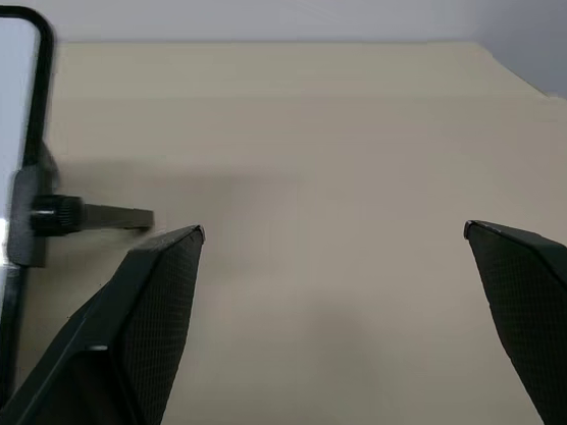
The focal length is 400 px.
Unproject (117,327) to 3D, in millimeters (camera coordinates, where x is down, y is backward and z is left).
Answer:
(17, -61, 25)

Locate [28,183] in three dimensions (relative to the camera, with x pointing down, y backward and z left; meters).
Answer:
(-0.011, -0.154, 0.097)

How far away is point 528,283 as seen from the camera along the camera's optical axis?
0.075m

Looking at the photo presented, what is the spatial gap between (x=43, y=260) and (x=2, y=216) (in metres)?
0.025

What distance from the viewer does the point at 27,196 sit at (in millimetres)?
152

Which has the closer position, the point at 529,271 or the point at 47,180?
the point at 529,271

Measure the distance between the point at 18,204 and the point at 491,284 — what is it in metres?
0.161

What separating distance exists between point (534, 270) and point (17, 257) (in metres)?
0.164

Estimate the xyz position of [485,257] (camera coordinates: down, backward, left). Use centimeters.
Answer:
(1.0, -9.2, -4.7)

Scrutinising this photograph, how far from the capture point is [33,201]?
152mm

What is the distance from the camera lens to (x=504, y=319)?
0.281 ft

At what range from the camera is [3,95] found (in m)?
0.167

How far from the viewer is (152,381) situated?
0.235 ft

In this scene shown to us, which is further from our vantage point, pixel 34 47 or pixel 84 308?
pixel 34 47

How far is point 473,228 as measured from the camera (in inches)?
3.87

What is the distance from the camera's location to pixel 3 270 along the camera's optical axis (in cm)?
15.2

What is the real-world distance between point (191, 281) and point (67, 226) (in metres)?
0.084

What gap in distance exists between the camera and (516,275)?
7.9 cm

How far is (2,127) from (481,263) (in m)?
0.182
